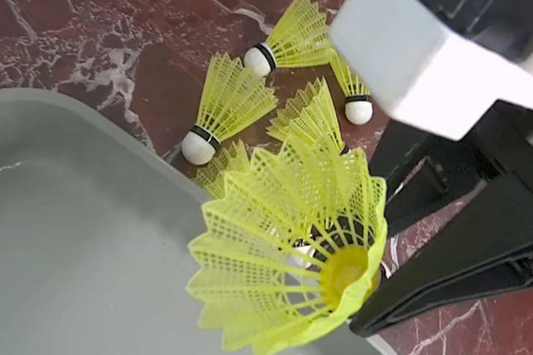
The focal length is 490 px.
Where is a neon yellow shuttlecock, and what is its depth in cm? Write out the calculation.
Pixel: (290, 247)
Edge pixels: (201, 235), (379, 265)
Size in the image = √((379 - 201)² + (265 - 235)²) = 181 px
Actual size ≈ 6.1 cm
Distance from the camera = focal length × actual size / size in the image = 490 × 6.1 / 181 = 16.5 cm
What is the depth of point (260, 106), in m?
0.39
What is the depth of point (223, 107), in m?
0.38
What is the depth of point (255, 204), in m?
0.17
